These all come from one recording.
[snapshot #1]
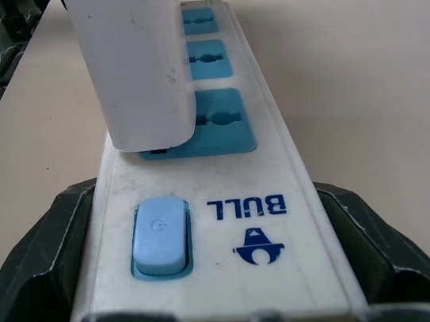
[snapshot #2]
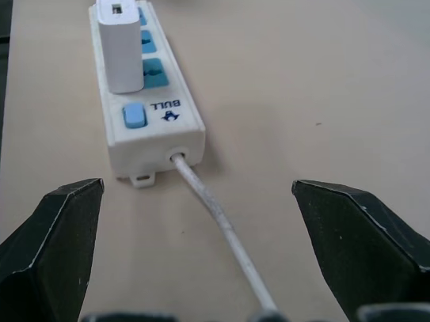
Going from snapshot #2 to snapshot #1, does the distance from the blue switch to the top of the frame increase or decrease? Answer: increase
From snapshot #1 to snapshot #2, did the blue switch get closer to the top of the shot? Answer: yes
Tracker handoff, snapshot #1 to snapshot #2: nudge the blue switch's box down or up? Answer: up
